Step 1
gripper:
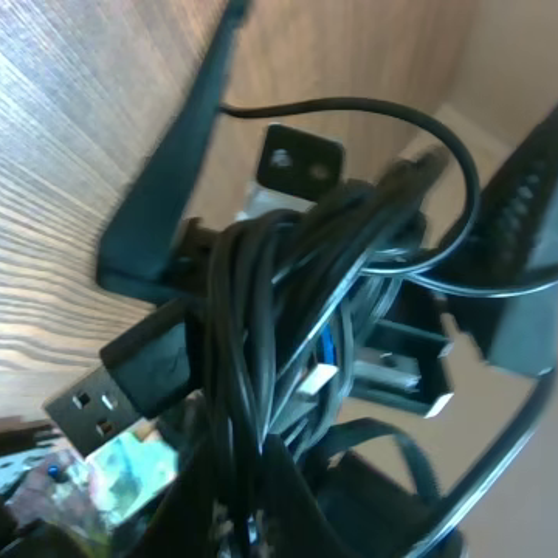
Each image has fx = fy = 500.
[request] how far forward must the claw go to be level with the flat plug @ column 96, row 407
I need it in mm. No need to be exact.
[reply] 38 mm
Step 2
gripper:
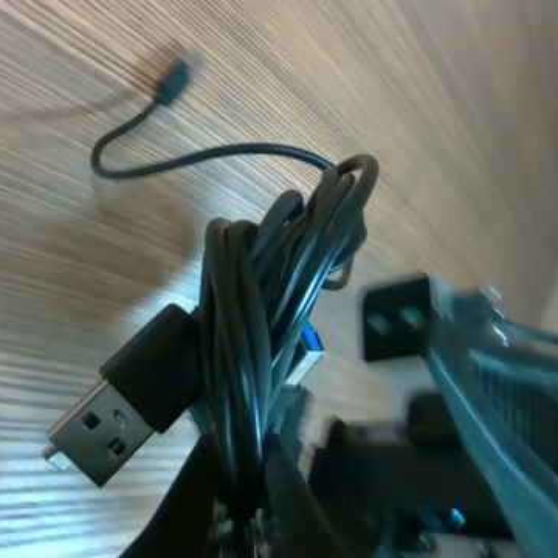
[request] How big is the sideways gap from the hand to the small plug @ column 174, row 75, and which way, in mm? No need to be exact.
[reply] Left by 32 mm
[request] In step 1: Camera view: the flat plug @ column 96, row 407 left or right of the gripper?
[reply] Left
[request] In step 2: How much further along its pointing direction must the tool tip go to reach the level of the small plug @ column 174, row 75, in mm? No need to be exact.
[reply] 181 mm
